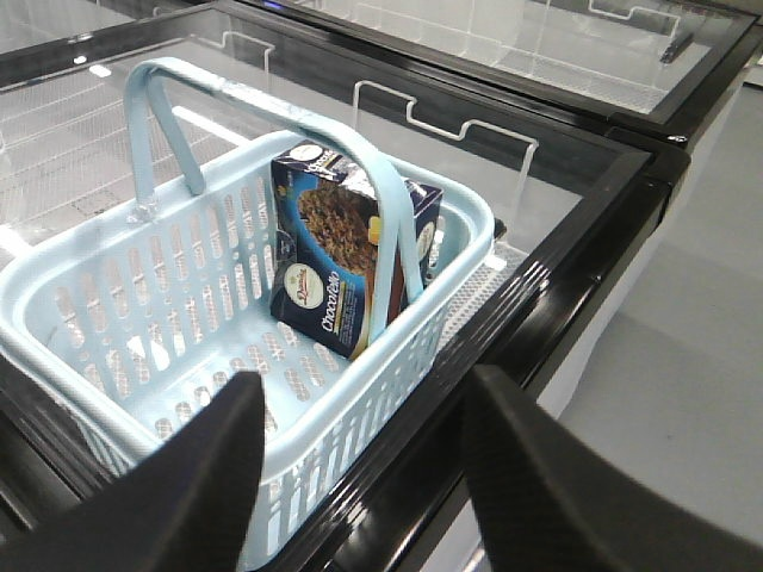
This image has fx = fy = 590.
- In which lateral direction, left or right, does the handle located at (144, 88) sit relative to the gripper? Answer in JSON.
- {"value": "left"}
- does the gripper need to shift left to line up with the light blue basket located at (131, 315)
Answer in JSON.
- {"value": true}
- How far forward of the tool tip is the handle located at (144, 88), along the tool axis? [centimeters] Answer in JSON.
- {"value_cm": 26}
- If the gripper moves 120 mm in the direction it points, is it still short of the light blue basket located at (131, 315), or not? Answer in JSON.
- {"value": true}
